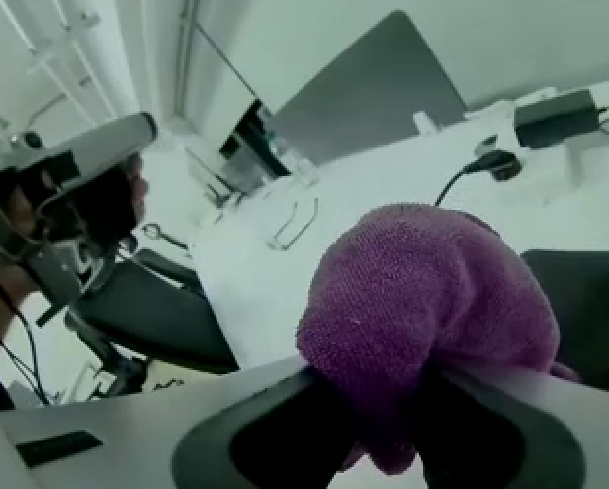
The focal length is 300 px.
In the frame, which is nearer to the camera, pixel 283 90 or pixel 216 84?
pixel 283 90

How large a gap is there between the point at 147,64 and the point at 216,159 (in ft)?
4.20

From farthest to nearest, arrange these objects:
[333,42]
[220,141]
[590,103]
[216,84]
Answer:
1. [220,141]
2. [216,84]
3. [333,42]
4. [590,103]

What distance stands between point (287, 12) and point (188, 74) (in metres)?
1.42

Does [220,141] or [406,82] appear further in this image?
[220,141]

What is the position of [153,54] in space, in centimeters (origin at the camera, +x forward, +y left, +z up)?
(161.3, 99.7, 110.9)

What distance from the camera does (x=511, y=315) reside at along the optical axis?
90 millimetres

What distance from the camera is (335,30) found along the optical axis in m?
0.84

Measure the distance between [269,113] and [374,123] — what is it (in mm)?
1122

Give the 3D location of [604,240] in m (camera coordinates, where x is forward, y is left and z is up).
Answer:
(0.169, -0.241, -0.007)

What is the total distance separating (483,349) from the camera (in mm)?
94

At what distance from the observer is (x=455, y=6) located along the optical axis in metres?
0.51

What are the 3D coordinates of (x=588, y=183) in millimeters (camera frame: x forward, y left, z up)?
(208, -279, 53)

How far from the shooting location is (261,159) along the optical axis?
1.52 meters

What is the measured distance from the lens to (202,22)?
53.25 inches

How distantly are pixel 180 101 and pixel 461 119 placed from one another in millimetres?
2811

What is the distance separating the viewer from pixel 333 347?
87 mm

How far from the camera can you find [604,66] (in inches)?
13.98

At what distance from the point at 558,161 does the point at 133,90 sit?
2886 mm

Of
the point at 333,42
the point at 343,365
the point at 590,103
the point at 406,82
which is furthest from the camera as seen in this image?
the point at 333,42

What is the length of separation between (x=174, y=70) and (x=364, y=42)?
2023 millimetres

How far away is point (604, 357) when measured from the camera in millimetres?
127
